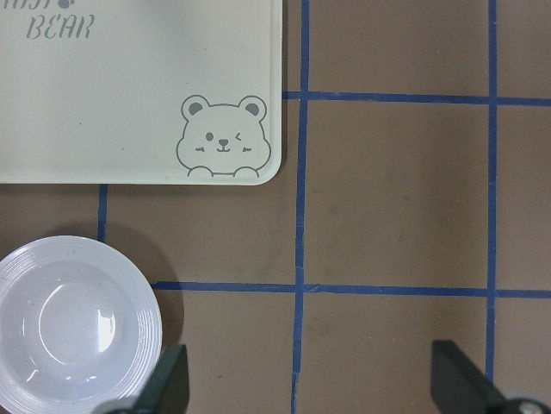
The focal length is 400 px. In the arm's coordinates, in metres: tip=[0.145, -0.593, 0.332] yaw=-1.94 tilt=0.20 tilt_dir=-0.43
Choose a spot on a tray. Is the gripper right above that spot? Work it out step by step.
Tray: at (123, 90)
Where the gripper would land: (285, 277)
Gap right in the picture: about -0.197 m
Gap up in the picture: about 0.235 m
Picture right, in the arm's axes = (cos(yaw), sin(yaw)) = (cos(-1.94), sin(-1.94)) = (-0.361, -0.933)
Picture up, in the arm's axes = (-sin(yaw), cos(yaw)) = (0.933, -0.361)
Move = gap right * picture right + gap up * picture up = -0.197 * (-0.361, -0.933) + 0.235 * (0.933, -0.361) = (0.290, 0.099) m
New position = tip + move = (0.145, -0.593) + (0.290, 0.099) = (0.435, -0.494) m
Distance to move = sqrt(0.290^2 + 0.099^2) = 0.306 m
Lined up (within 0.02 m)? 0.306 >= 0.02, so no
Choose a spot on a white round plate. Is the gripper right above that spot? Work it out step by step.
White round plate: at (81, 331)
Where the gripper would land: (285, 277)
Gap right in the picture: about -0.251 m
Gap up in the picture: about -0.061 m
Picture right, in the arm's axes = (cos(yaw), sin(yaw)) = (cos(-1.94), sin(-1.94)) = (-0.361, -0.933)
Picture up, in the arm's axes = (-sin(yaw), cos(yaw)) = (0.933, -0.361)
Move = gap right * picture right + gap up * picture up = -0.251 * (-0.361, -0.933) + (-0.061) * (0.933, -0.361) = (0.034, 0.256) m
New position = tip + move = (0.145, -0.593) + (0.034, 0.256) = (0.179, -0.337) m
Distance to move = sqrt(0.034^2 + 0.256^2) = 0.258 m
Lined up (within 0.02 m)? 0.258 >= 0.02, so no
